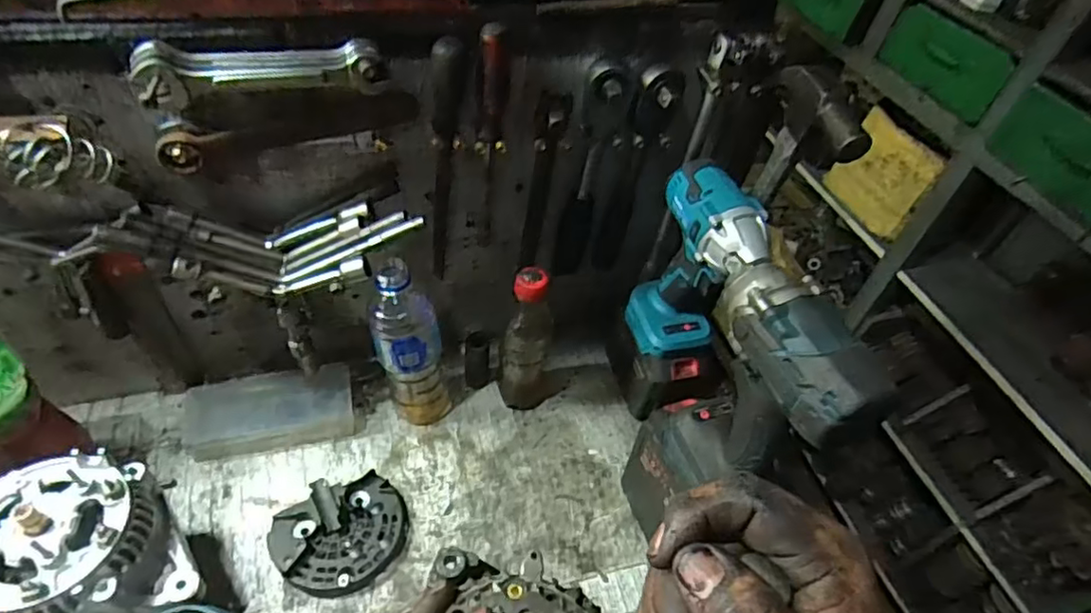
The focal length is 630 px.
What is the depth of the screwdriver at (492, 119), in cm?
51.9
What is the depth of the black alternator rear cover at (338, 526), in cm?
58.5
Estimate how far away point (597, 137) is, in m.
0.588
